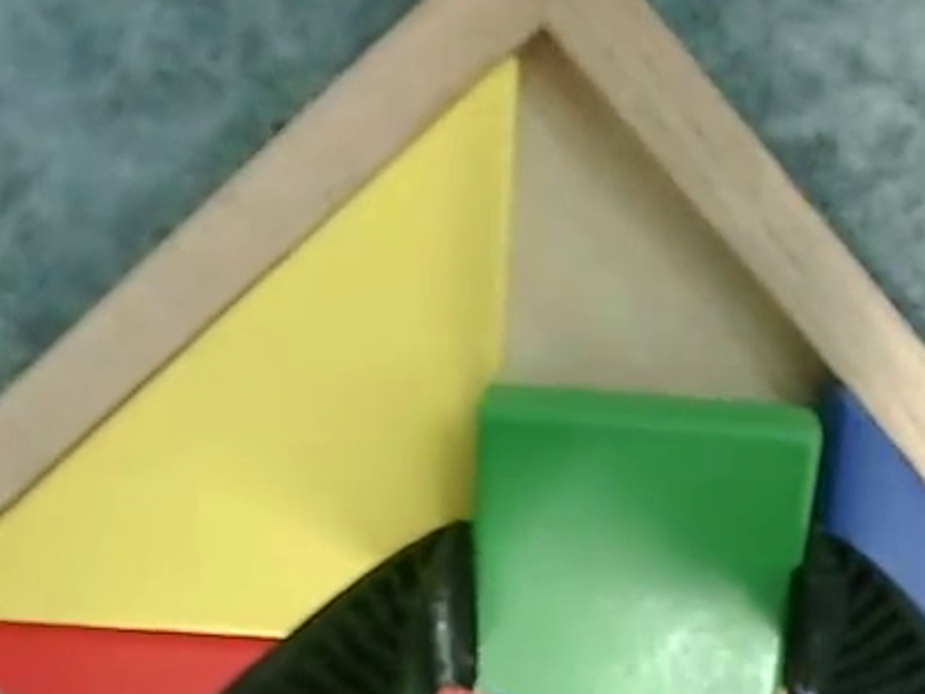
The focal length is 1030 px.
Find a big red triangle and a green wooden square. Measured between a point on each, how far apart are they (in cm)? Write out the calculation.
Big red triangle: pixel (113, 692), depth ≈ 12.6 cm
Green wooden square: pixel (642, 521), depth ≈ 11.3 cm
Offset across the image ≈ 6.7 cm
Depth offset = 12.6 − 11.3 = 1.3 cm
Distance = √(offset across the image² + depth offset²) = √(6.7² + 1.3²) = 6.8 cm
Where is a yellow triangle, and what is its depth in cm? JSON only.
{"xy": [307, 440], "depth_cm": 11.8}
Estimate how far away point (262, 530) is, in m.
0.121
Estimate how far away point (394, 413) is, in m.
0.118
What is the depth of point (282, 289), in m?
0.115
